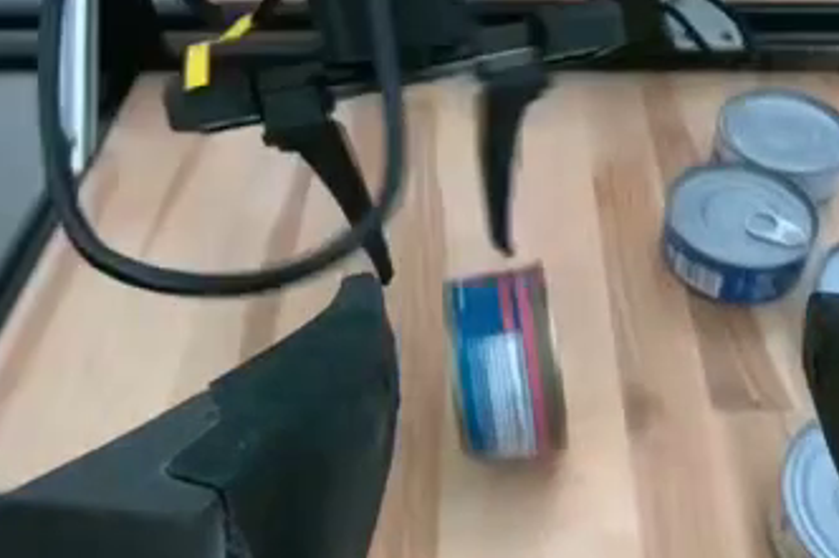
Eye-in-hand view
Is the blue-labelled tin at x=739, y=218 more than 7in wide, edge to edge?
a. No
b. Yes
a. No
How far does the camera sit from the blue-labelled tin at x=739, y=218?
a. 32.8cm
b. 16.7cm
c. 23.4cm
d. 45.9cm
d. 45.9cm
